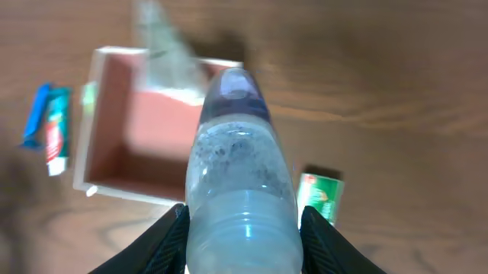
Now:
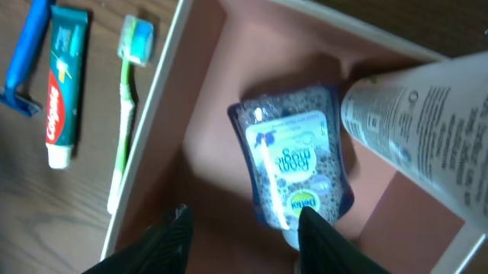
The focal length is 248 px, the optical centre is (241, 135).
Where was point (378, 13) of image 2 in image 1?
[200, 51]
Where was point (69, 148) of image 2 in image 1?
[65, 158]
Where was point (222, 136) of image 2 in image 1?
[144, 130]
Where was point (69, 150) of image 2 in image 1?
[66, 160]
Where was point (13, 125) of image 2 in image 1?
[30, 160]
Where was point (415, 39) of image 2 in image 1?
[220, 57]
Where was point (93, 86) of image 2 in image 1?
[73, 124]
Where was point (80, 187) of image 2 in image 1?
[72, 186]
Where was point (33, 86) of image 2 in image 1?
[40, 134]
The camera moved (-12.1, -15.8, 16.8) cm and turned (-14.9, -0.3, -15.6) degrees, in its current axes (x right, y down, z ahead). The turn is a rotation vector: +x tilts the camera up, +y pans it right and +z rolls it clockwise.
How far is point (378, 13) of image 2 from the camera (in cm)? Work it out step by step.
Same point in image 1: (200, 51)
Lens distortion: small
Corrected for the turn = (200, 51) rotated by (14.9, 0.3, 15.6) degrees = (233, -38)
Disparity in x = 233 - 378 = -145 px
Pixels from centre = 233 - 241 = -8 px
Depth = (focal length · move right - pixels from centre · move ahead) / disparity = (248 · (-12.1) - (-8) · 16.8) / (-145) = (-3000.8 - (-134.4)) / (-145) = -2866.4 / (-145) = 19.8 cm
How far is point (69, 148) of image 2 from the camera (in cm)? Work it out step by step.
Same point in image 1: (65, 158)
Lens distortion: small
Corrected for the turn = (65, 158) rotated by (14.9, 0.3, 15.6) degrees = (70, 44)
Disparity in y = 44 - 148 = -104 px
Pixels from centre = 44 - 135 = -91 px
Depth = (focal length · move down - pixels from centre · move ahead) / disparity = (248 · (-15.8) - (-91) · 16.8) / (-104) = (-3918.4 - (-1528.8)) / (-104) = -2389.6 / (-104) = 23.0 cm
